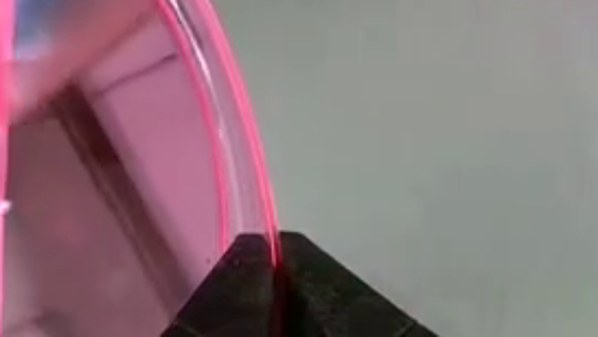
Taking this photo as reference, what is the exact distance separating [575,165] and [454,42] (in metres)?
0.073

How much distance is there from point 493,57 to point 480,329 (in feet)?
0.479

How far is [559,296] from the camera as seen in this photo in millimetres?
348

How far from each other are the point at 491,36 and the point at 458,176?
7.2 centimetres

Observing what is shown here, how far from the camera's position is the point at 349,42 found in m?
0.353

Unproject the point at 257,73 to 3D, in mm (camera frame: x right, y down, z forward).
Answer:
(-24, -53, 394)

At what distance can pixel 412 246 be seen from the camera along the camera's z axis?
1.266ft

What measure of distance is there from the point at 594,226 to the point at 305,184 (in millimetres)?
152

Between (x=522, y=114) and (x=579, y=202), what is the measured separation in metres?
0.045

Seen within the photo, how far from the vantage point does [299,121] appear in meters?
0.393

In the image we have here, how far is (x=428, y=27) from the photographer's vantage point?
12.87 inches

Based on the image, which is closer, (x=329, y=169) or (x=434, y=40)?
(x=434, y=40)

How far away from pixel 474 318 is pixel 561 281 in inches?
2.15

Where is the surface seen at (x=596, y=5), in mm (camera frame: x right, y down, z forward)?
(113, -63, 284)

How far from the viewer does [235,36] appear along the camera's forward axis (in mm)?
392

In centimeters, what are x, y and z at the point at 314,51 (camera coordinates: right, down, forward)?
(0.7, -6.1, 36.7)

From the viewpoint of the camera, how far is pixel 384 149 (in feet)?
1.212

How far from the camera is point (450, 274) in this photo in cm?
37.9

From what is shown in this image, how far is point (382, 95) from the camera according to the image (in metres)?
0.356
